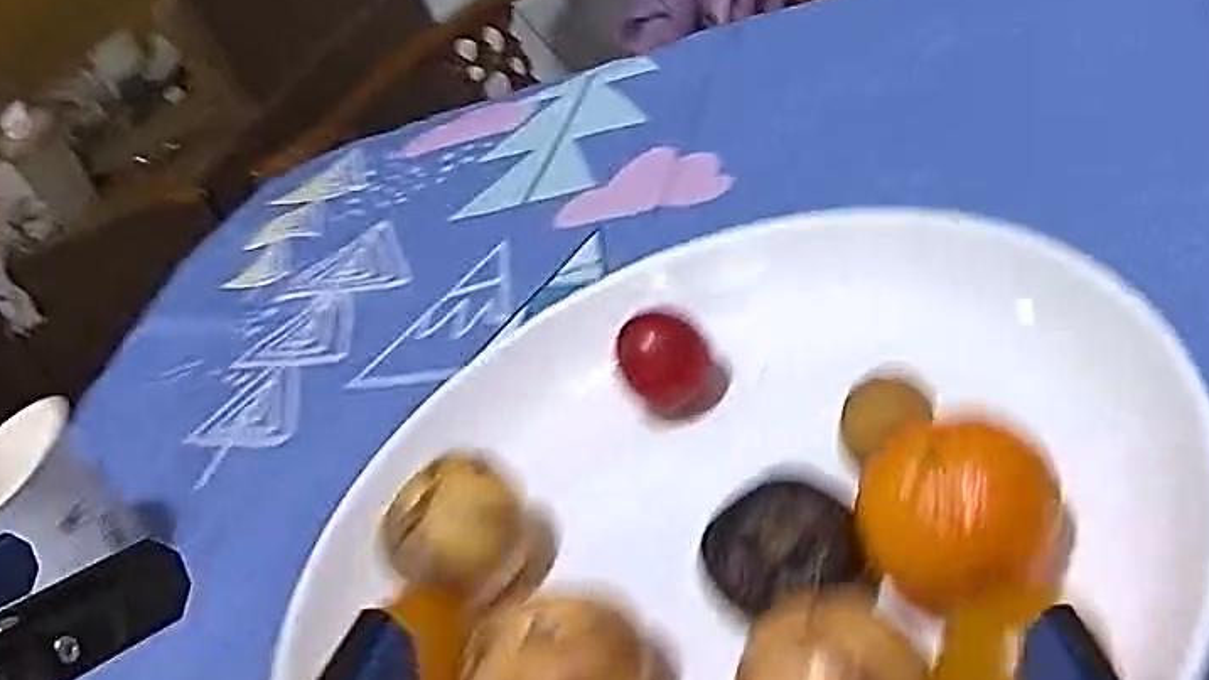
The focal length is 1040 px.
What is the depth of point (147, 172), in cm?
118.5
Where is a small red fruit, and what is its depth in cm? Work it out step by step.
Pixel: (668, 358)
Endpoints: (633, 315), (701, 414)
Size in the image = sqrt((701 - 633)^2 + (414 - 315)^2) = 120 px
Real size: about 3.8 cm
Depth = focal length * real size / size in the image = 1040 * 3.8 / 120 = 32.9 cm
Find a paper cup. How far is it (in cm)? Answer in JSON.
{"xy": [19, 490], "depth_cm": 33.1}
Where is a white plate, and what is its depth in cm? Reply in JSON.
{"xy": [1123, 372], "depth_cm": 25.2}
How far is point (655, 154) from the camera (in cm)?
49.0
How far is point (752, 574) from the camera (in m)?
0.25
